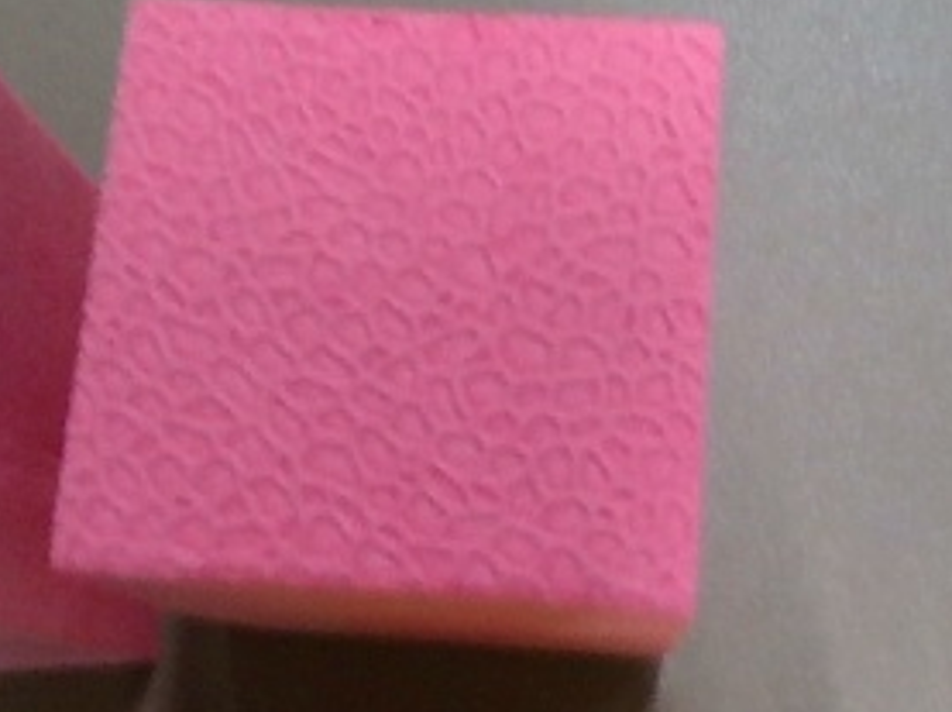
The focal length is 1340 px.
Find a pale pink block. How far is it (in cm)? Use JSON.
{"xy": [393, 362], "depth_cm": 12.5}
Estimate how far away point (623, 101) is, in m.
0.13
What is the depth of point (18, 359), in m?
0.14
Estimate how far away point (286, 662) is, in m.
0.18
